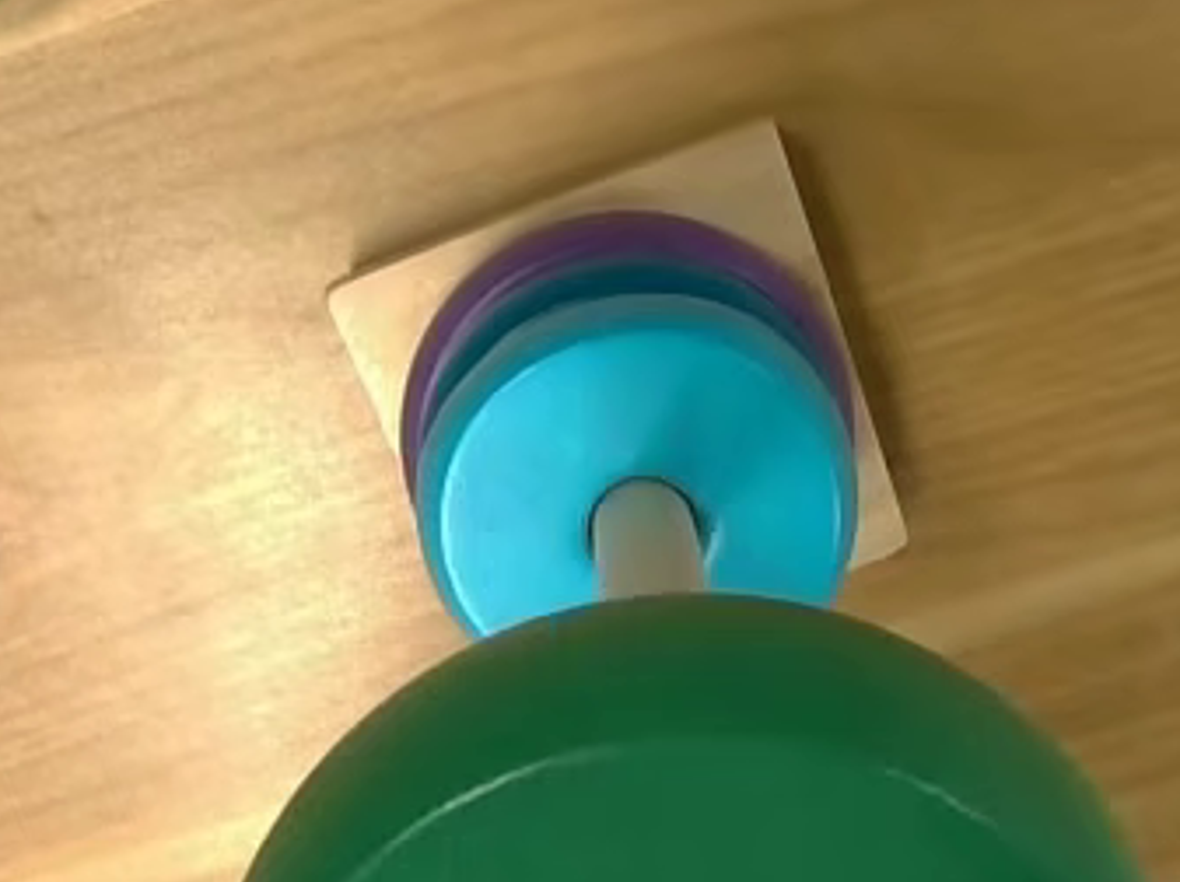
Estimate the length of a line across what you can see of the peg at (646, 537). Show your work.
Actual span ≈ 1.4 cm
Edges: (594, 544), (698, 532)
Span in pixels = √((698 - 594)² + (544 - 532)²) = 105 px
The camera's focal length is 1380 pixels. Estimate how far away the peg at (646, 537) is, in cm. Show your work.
Distance from the camera = focal length · actual span / span in pixels = 1380 · 1.4 / 105 = 18.4 cm
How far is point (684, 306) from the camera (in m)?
0.195
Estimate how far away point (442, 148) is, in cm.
25.0
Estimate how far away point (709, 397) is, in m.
0.192
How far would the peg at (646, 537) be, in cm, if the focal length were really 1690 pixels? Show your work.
Distance from the camera = focal length · actual span / span in pixels = 1690 · 1.4 / 105 = 22.5 cm
